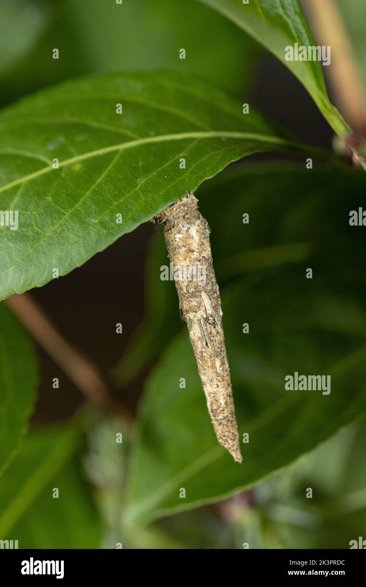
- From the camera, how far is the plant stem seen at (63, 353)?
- 10.3cm
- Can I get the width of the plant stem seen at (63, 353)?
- 0.3cm
